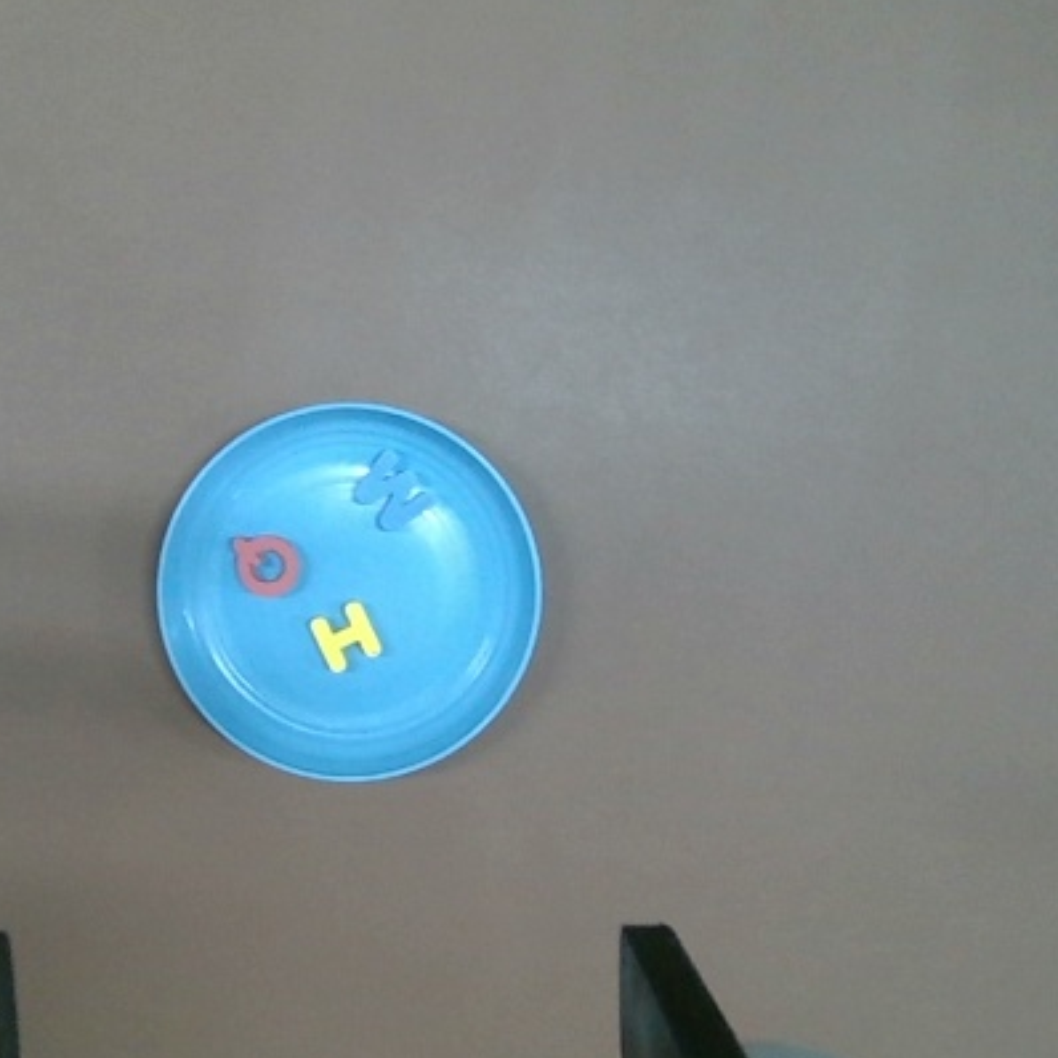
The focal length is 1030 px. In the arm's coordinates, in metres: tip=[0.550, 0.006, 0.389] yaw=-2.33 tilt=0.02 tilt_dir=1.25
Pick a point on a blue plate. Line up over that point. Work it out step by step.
Blue plate: at (349, 570)
Going straight down, the gripper lands at: (377, 587)
Offset right in the picture ≈ -0.015 m
Offset up in the picture ≈ 0.010 m
Picture right, in the arm's axes = (cos(yaw), sin(yaw)) = (cos(-2.33), sin(-2.33)) = (-0.688, -0.725)
Picture up, in the arm's axes = (-sin(yaw), cos(yaw)) = (0.725, -0.688)
Move = offset right * picture right + offset up * picture up = -0.015 * (-0.688, -0.725) + 0.010 * (0.725, -0.688) = (0.018, 0.004) m
New position = tip + move = (0.550, 0.006) + (0.018, 0.004) = (0.568, 0.010) m
Length of the move = sqrt(0.018^2 + 0.004^2) = 0.018 m
Lined up before the move (within 0.02 m)? 0.018 < 0.02, so yes
